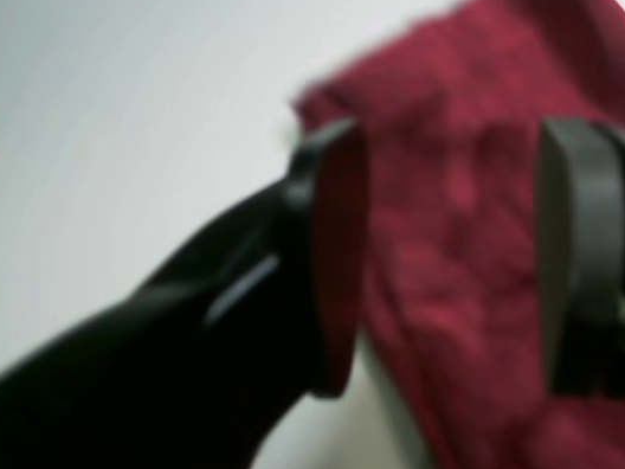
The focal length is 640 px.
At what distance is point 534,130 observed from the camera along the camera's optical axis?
156 millimetres

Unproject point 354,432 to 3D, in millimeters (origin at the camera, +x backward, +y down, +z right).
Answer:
(-165, 50, 11)

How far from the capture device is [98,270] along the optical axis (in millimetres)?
193

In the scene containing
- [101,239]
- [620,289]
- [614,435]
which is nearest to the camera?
[620,289]

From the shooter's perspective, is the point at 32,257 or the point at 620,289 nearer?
the point at 620,289

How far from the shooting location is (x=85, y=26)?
0.21 meters

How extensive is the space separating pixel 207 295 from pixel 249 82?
117 mm

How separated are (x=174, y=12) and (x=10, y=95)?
0.176 ft

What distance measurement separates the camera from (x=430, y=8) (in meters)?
0.17

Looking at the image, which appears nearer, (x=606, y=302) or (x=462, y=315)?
(x=606, y=302)

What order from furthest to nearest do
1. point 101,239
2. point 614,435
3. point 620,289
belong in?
point 101,239, point 614,435, point 620,289

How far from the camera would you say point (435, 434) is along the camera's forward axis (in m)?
0.15

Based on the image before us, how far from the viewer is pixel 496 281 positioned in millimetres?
155

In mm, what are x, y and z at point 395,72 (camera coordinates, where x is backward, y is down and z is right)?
(-169, -43, 22)

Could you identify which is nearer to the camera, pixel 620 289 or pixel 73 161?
pixel 620 289

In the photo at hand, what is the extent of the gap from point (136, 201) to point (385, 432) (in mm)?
92

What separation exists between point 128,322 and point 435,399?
9.6 centimetres

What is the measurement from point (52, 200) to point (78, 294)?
0.092 ft

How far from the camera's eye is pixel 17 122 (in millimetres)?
209

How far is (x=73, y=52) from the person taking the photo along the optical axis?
0.21 m

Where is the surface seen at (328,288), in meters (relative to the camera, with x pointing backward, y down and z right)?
(-0.100, 0.008, 0.003)

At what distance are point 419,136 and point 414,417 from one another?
0.230ft

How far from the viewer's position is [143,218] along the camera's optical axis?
0.627 ft
